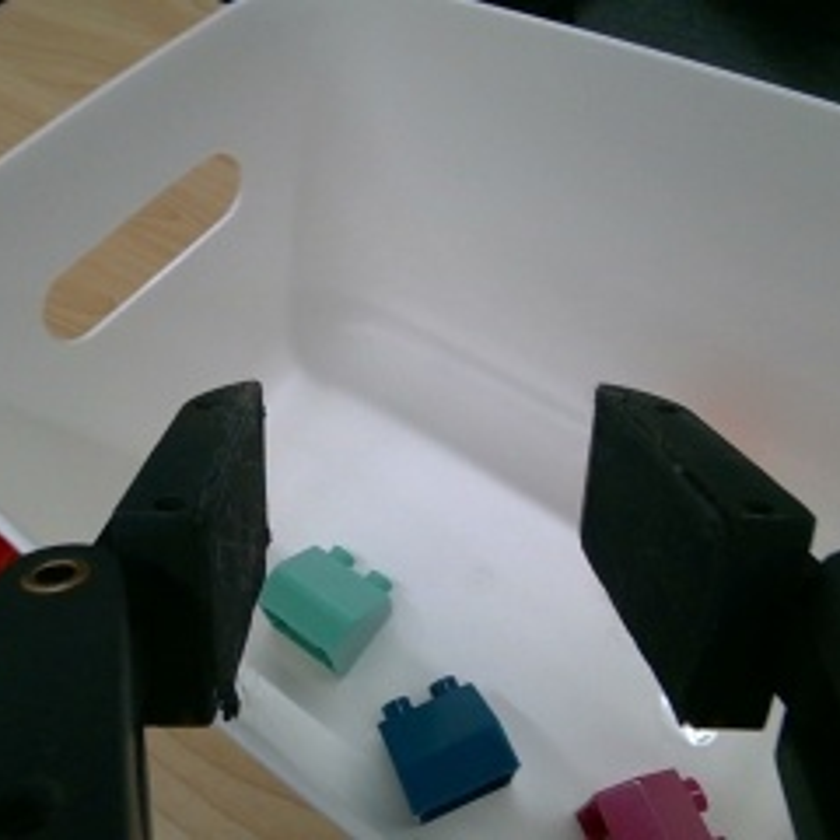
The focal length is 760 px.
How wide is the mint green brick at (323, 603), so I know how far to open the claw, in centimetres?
3.9
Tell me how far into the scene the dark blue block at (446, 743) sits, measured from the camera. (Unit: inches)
8.6
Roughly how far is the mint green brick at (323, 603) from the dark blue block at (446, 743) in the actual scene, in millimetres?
56
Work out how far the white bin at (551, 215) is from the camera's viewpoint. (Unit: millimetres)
243
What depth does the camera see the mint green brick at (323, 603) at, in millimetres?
244
